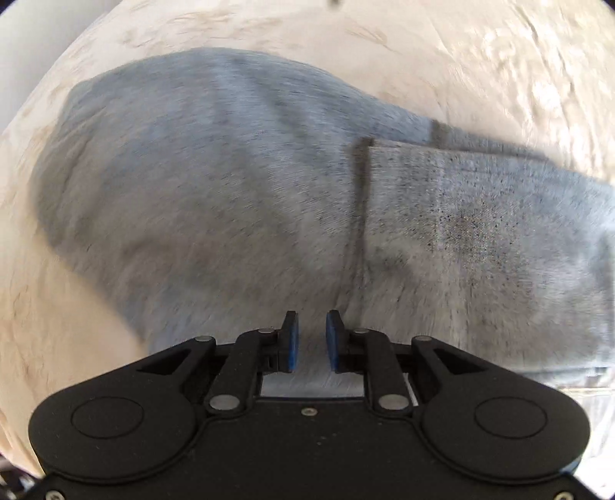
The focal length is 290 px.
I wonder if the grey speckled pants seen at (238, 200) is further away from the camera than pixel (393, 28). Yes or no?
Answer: no
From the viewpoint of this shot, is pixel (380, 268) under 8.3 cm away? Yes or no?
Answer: no
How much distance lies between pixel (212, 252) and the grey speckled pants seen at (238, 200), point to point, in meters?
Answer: around 0.037 m
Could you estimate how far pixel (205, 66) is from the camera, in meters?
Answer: around 0.183 m
